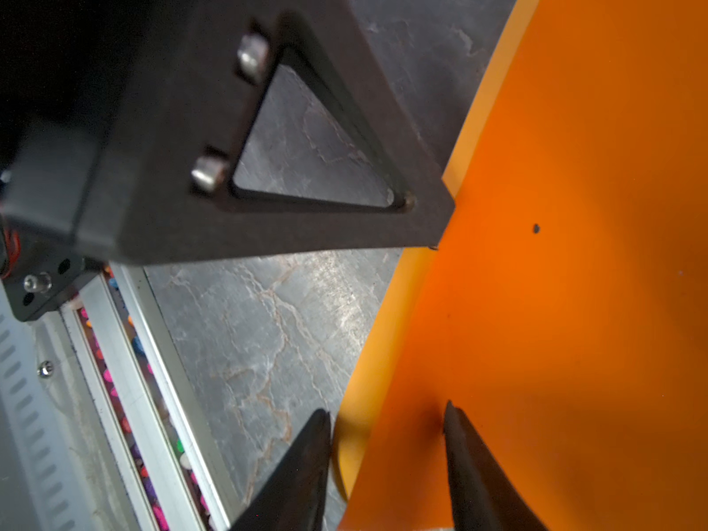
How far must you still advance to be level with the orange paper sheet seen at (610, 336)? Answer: 2.0 centimetres along the approach axis.
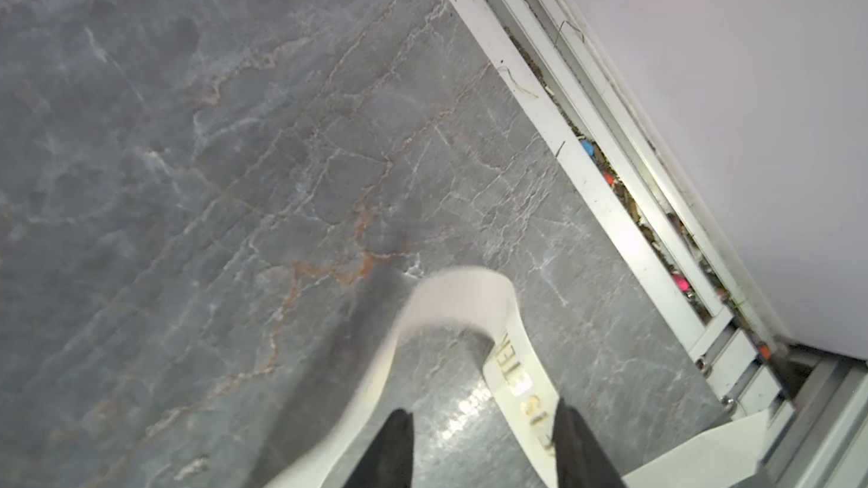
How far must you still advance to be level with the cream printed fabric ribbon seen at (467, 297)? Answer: 7.9 centimetres along the approach axis.
